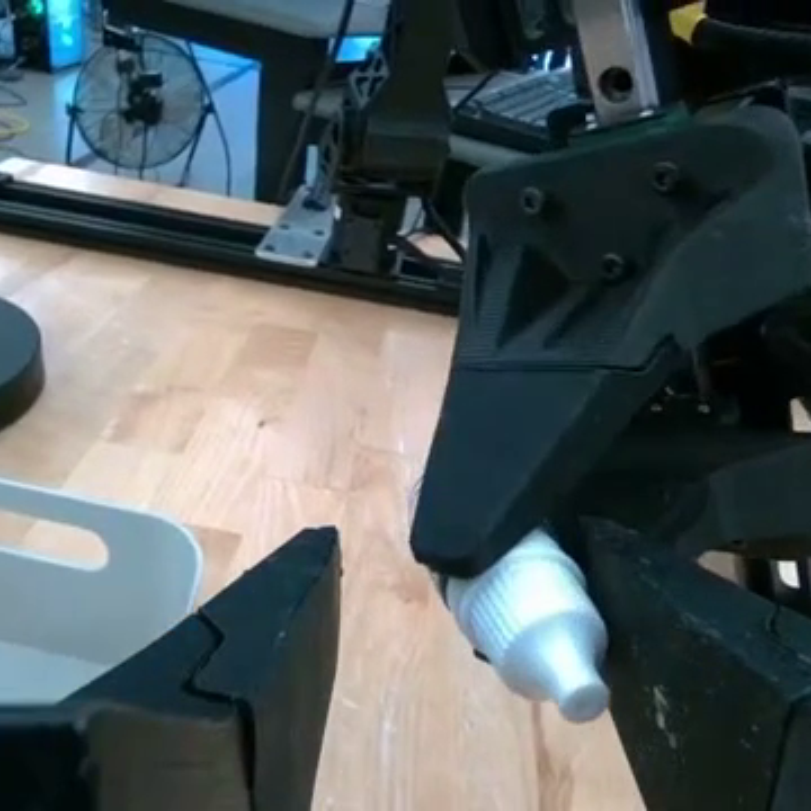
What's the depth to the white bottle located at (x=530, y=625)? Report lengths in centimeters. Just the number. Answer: 9.3
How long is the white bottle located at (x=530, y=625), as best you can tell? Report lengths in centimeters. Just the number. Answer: 2.3
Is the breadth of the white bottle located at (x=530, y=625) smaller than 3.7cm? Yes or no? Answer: yes
